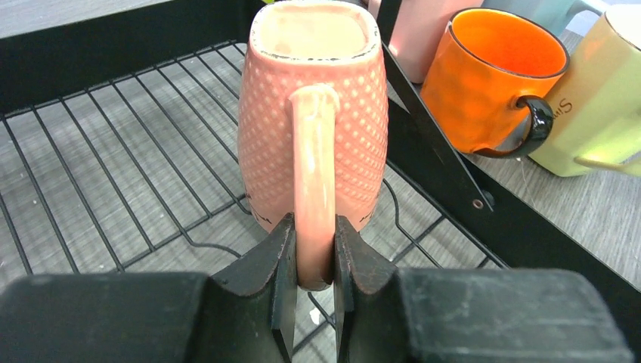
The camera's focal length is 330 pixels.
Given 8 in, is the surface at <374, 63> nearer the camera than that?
Yep.
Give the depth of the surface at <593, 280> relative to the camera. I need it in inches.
6.2
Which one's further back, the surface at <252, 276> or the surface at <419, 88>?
surface at <419, 88>
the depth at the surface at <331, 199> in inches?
4.6
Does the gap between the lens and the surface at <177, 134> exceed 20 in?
Nope.
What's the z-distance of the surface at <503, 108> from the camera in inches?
9.0
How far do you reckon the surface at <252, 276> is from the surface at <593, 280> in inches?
6.7
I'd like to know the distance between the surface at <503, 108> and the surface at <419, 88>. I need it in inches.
4.0
